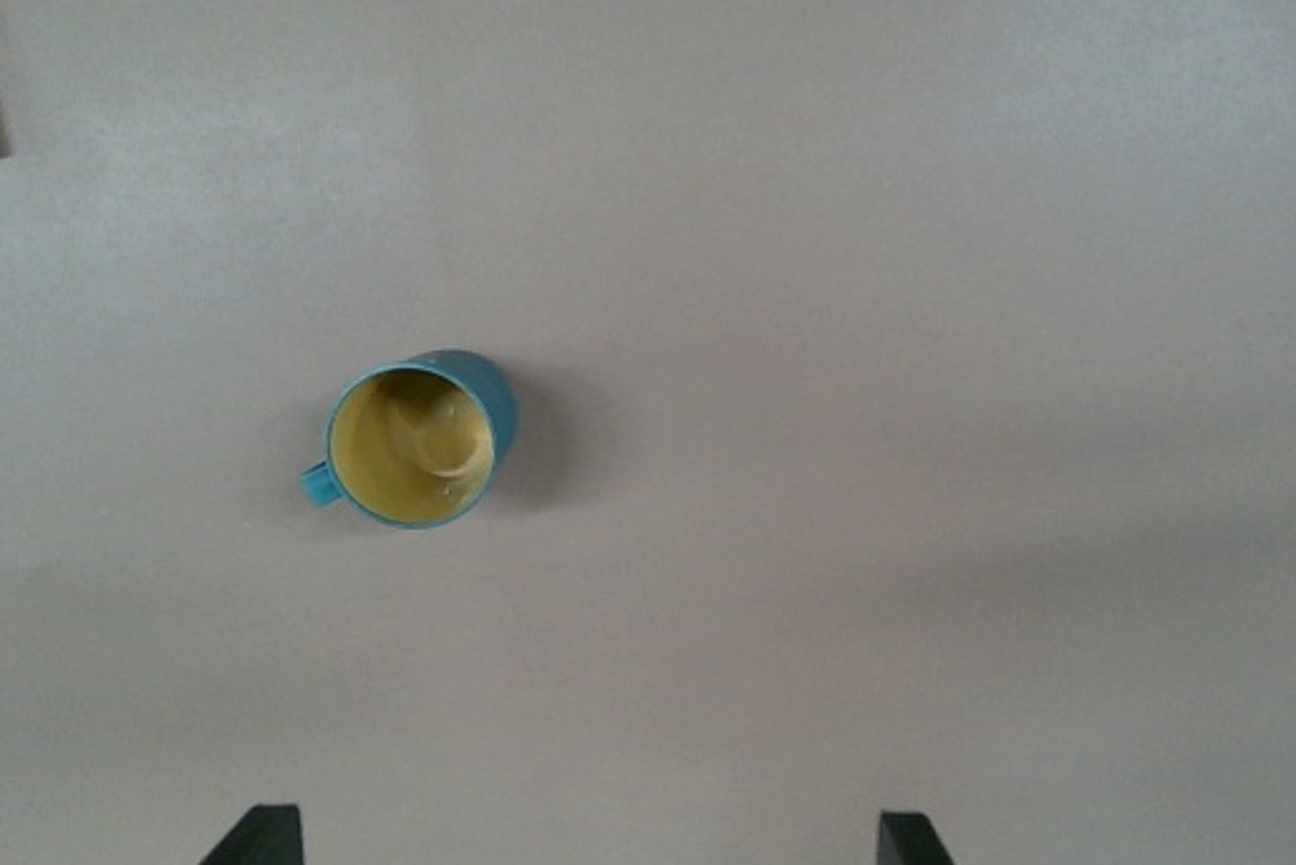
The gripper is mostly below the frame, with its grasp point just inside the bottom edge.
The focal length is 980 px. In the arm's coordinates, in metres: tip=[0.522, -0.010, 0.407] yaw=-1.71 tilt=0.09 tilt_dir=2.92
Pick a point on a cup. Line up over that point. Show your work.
Cup: pixel (419, 435)
Where the gripper would land: (643, 438)
Error right in the picture: about -0.129 m
Error up in the picture: about 0.004 m
Picture right, in the arm's axes = (cos(yaw), sin(yaw)) = (cos(-1.71), sin(-1.71)) = (-0.139, -0.990)
Picture up, in the arm's axes = (-sin(yaw), cos(yaw)) = (0.990, -0.139)
Move = error right * picture right + error up * picture up = -0.129 * (-0.139, -0.990) + 0.004 * (0.990, -0.139) = (0.022, 0.127) m
Target = tip + move = (0.522, -0.010) + (0.022, 0.127) = (0.544, 0.117) m
Length of the move = sqrt(0.022^2 + 0.127^2) = 0.129 m
Already lined up (within 0.02 m)? 0.129 >= 0.02, so no
